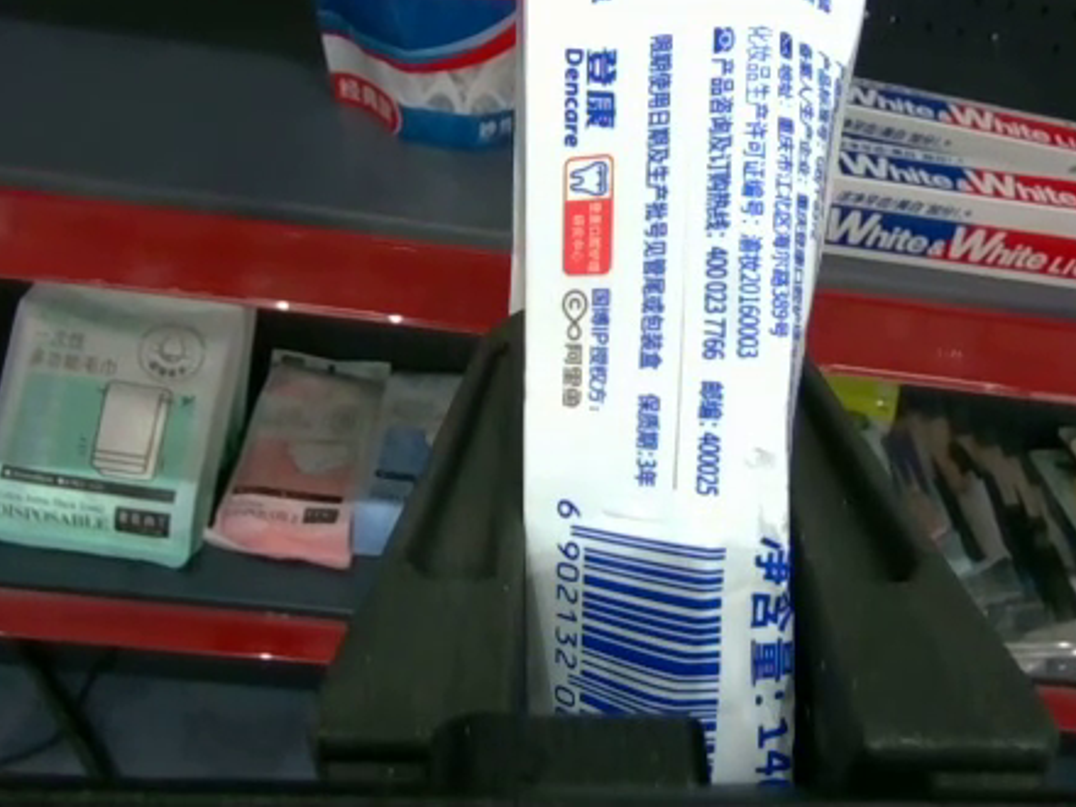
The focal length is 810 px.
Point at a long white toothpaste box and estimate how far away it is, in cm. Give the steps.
Position in the image: (942, 211)
Edges: (985, 275), (1002, 169)
Span in pixels = sqrt((1002 - 985)^2 + (275 - 169)^2) = 107 px
Actual span: about 5.0 cm
Distance from the camera = focal length * actual span / span in pixels = 810 * 5.0 / 107 = 37.9 cm
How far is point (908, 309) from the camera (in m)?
0.38
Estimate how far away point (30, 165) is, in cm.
35.3
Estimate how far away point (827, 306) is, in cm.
37.4
